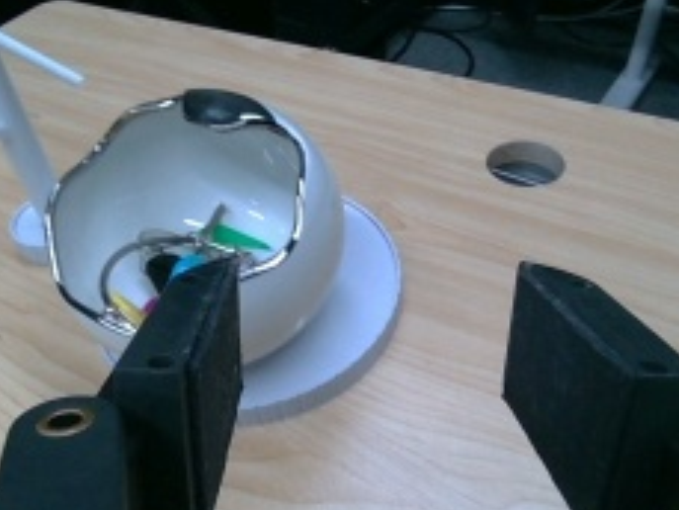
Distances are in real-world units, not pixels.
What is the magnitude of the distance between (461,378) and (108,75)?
419 mm

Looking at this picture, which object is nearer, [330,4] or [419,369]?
[419,369]

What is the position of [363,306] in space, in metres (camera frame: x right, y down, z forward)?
(0.012, 0.027, 0.332)

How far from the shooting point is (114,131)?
0.315 m

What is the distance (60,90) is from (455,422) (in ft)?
1.453

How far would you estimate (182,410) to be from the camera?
2.84 inches

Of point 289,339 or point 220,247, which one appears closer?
point 289,339

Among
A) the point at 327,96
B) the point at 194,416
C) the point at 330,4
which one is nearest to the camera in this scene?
the point at 194,416

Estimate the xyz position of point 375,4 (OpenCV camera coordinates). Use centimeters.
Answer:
(9.6, -67.8, 178.9)

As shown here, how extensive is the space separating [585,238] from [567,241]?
10mm

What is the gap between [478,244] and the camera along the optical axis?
1.244ft

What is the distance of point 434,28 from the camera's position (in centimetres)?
194.9

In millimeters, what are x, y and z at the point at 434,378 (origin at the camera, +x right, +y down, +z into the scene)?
(46, 61, 314)

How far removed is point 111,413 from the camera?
0.223 ft

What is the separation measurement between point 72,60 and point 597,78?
1.459 m

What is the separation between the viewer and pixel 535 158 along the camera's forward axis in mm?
449

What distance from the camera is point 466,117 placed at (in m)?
0.471

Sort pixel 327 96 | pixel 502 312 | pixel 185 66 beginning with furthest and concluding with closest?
pixel 185 66, pixel 327 96, pixel 502 312

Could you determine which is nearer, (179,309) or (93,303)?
(179,309)

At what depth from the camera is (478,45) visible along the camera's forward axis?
1857 millimetres

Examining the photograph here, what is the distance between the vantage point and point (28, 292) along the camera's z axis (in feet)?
1.249

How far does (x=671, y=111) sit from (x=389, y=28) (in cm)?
76.7

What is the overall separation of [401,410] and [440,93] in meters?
0.280
